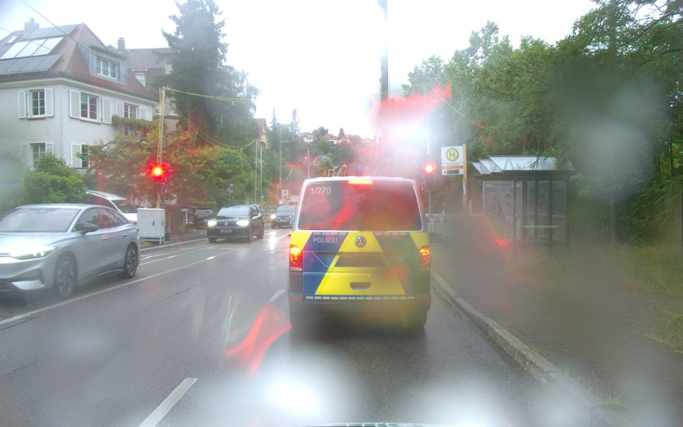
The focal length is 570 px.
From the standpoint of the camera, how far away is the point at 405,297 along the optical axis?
7.00 metres

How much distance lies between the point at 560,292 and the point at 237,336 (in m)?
5.91

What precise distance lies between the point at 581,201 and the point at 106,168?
2302 cm

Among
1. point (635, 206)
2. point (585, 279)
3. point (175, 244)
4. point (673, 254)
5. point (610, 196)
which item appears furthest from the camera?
point (175, 244)

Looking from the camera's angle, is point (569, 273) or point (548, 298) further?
point (569, 273)

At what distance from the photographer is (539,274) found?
12372mm

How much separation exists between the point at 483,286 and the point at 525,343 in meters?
4.76

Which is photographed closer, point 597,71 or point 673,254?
point 597,71

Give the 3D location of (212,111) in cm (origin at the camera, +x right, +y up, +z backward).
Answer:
(-1060, 740, -4524)

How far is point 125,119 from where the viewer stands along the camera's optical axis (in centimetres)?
3739

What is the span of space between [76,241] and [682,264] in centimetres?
1140

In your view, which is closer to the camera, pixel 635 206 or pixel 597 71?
pixel 597 71

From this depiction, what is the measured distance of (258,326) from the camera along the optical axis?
7.64 m

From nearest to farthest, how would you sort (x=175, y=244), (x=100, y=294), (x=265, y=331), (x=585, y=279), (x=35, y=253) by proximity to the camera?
(x=265, y=331) < (x=35, y=253) < (x=100, y=294) < (x=585, y=279) < (x=175, y=244)

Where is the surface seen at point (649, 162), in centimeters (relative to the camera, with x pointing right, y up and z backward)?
(1071, 160, -2038)

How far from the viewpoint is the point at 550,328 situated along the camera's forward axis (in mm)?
6874

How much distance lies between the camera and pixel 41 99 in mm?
34347

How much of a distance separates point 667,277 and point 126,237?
10.7m

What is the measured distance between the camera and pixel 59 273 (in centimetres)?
929

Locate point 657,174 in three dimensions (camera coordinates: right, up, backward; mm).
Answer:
(9598, 1057, -17743)

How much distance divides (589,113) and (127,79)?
110 ft

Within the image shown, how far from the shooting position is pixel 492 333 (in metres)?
7.30

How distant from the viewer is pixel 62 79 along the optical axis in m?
33.2
